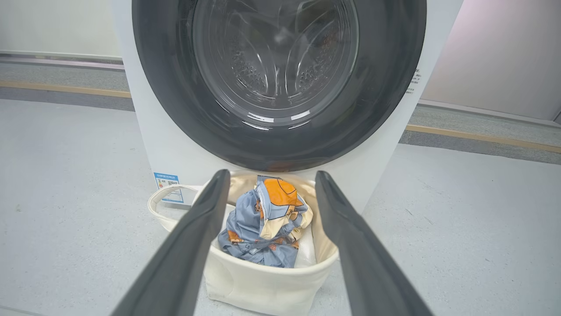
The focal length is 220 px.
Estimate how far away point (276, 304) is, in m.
0.433
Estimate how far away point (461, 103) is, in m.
1.435
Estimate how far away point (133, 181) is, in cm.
80.4
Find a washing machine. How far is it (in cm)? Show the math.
Location: (277, 84)
Edge pixels: (134, 106), (415, 106)
Size in the image = 415 - 134 = 281 px
Physical size ≈ 61.6 cm
Distance from the camera = focal length × physical size / size in the image = 220 × 61.6 / 281 = 48.2 cm
